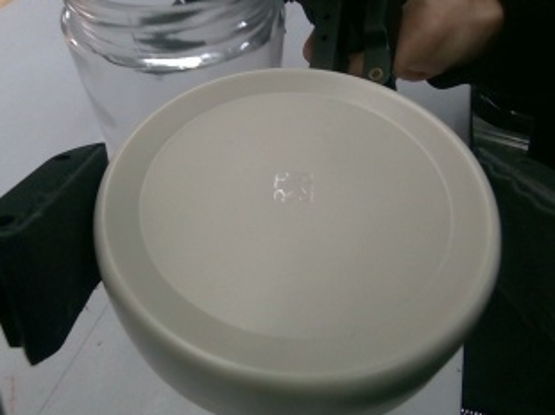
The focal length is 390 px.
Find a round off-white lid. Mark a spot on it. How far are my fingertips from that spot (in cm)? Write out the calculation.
Where the fingertips would meet: at (280, 183), depth ≈ 10.8 cm
Round off-white lid: at (298, 237), depth ≈ 7.4 cm
Forward = object depth − fingertip depth = 7.4 − 10.8 = -3.4 cm
Right of the fingertips ≈ 0.2 cm
Down from the fingertips ≈ 1.2 cm
Straight-line distance = √(forward² + right² + down²) = √((-3.4)² + 0.2² + 1.2²) = 3.6 cm
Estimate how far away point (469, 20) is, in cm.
21.3
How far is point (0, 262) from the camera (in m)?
0.064
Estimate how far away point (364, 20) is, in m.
0.190
